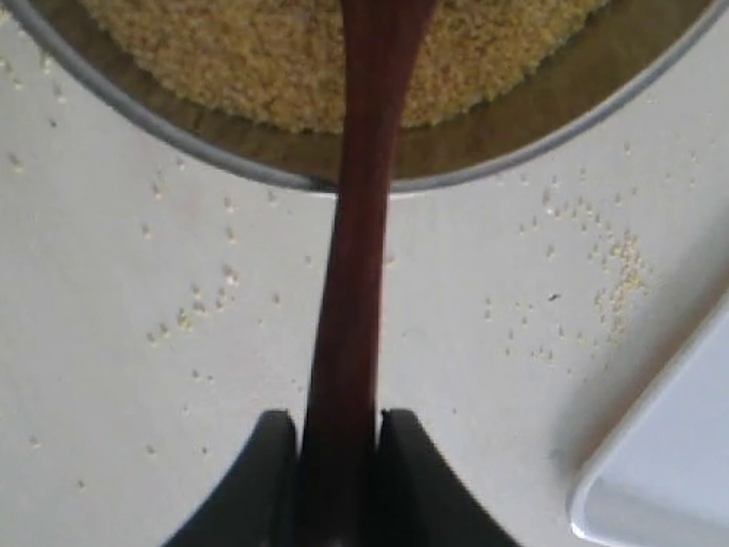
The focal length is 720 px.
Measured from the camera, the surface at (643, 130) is 22.0 cm away.
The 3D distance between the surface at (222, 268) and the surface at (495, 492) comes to 15.3 cm.
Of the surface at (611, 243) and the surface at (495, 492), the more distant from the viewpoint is the surface at (495, 492).
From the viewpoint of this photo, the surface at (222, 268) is 19.2 cm away.
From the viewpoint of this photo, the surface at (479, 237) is 21.8 cm away.
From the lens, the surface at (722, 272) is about 26.5 cm away.
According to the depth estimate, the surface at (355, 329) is 10.5 cm from the camera.
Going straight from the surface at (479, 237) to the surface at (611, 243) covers 5.0 cm.
